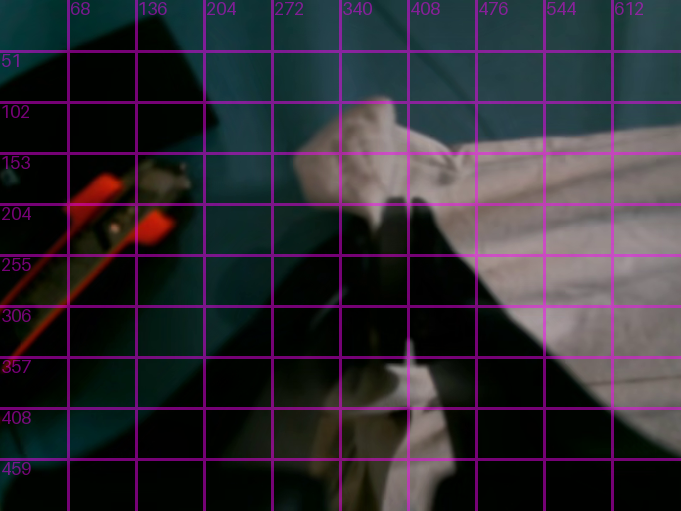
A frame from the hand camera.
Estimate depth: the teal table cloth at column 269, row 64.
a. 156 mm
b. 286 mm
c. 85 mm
a. 156 mm
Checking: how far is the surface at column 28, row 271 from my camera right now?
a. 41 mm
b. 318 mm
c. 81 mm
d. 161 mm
d. 161 mm
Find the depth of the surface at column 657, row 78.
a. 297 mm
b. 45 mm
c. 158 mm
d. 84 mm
c. 158 mm
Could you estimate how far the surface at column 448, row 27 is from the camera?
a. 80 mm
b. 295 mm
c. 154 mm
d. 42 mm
c. 154 mm
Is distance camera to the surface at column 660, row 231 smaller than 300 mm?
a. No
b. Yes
b. Yes
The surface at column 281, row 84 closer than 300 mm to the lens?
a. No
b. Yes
b. Yes
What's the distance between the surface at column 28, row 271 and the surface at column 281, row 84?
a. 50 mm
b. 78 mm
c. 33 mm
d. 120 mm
d. 120 mm
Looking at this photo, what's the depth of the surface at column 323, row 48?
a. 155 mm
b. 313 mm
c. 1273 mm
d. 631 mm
a. 155 mm
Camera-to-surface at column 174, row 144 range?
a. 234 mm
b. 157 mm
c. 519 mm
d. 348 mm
b. 157 mm
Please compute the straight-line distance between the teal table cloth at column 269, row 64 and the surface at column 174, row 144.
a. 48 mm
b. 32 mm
a. 48 mm
